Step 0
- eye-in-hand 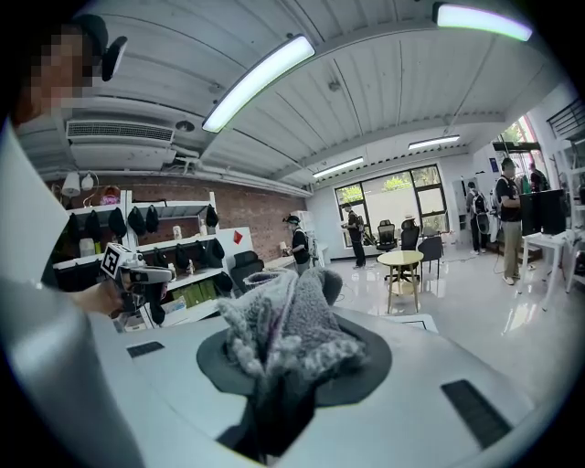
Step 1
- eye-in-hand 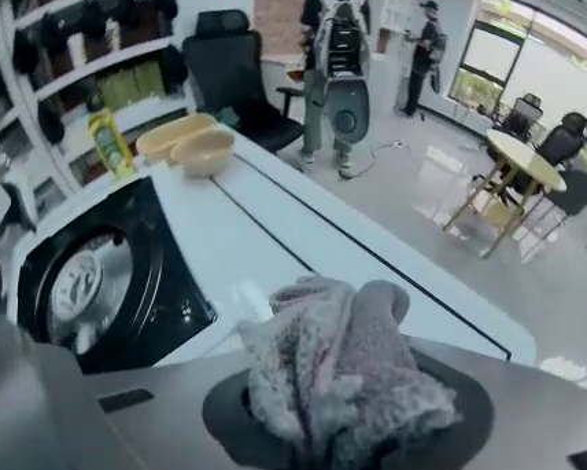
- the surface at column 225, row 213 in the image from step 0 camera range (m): 2.53
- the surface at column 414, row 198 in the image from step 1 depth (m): 1.43
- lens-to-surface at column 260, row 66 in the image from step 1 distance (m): 1.30
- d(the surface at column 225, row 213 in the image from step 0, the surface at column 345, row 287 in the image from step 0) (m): 2.87
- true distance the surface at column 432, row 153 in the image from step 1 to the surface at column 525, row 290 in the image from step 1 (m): 1.63
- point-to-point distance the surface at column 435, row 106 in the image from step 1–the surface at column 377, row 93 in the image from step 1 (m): 1.37
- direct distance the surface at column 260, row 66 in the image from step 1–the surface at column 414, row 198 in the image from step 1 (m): 1.55
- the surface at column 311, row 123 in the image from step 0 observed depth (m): 1.89
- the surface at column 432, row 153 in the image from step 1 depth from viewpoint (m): 1.81
